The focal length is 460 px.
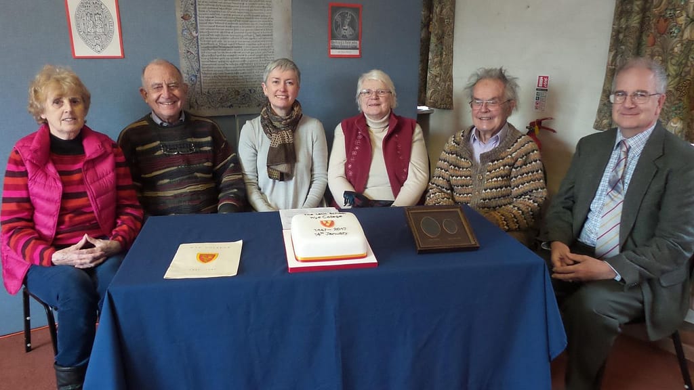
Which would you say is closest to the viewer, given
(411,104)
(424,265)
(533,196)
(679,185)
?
(424,265)

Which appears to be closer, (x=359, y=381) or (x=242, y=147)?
(x=359, y=381)

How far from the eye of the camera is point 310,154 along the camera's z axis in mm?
2432

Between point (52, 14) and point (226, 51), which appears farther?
point (226, 51)

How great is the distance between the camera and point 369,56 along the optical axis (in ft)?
8.91

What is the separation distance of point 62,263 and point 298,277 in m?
1.07

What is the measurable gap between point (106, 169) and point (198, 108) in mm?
686

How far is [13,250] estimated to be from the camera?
1.69 m

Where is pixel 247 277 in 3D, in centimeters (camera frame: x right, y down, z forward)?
(-25, 21, 117)

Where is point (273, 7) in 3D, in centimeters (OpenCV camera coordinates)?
(-39, -100, 244)

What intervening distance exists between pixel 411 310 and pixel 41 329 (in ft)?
6.76

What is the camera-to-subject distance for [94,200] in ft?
5.94

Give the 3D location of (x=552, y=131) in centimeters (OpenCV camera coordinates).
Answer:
(128, -40, 286)

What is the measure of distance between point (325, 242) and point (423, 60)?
9.94 feet

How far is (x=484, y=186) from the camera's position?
2.11 meters

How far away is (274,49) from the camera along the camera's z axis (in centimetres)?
250

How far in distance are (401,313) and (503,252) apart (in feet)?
1.17

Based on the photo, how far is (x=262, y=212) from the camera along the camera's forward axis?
165 centimetres

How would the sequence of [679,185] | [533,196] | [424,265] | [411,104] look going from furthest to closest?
[411,104]
[533,196]
[679,185]
[424,265]

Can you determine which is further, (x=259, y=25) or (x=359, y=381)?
(x=259, y=25)

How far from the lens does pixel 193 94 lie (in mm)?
2383

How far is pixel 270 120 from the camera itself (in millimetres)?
2312

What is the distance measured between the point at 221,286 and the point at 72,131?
3.55ft
